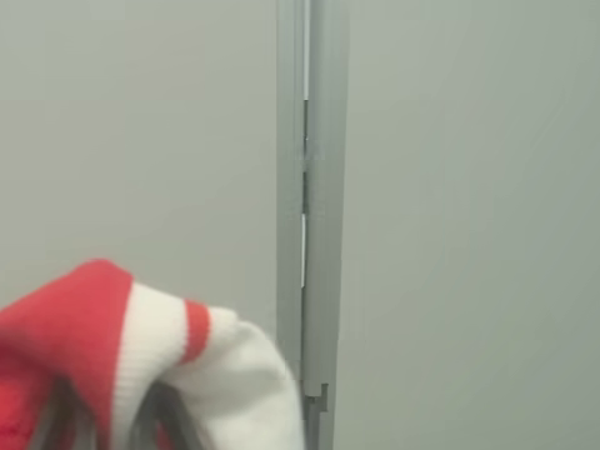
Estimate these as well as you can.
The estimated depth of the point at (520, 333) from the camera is 82 centimetres.
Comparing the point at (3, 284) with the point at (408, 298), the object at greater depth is the point at (408, 298).
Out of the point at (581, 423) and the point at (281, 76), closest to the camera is the point at (281, 76).
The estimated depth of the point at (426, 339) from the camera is 77 centimetres.
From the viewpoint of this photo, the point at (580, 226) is 84 centimetres away.
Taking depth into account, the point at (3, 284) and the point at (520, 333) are 61 centimetres apart.
